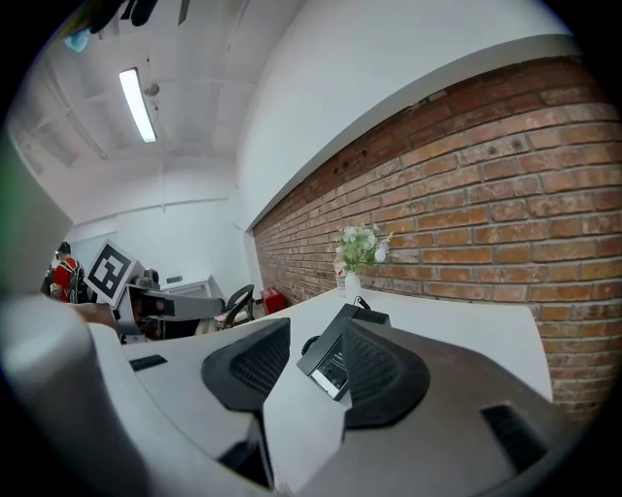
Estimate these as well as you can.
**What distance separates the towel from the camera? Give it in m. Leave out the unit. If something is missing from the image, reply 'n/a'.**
n/a

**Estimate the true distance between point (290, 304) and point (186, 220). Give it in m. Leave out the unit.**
2.41

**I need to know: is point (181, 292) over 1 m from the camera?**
Yes.

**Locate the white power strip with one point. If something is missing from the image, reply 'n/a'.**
n/a

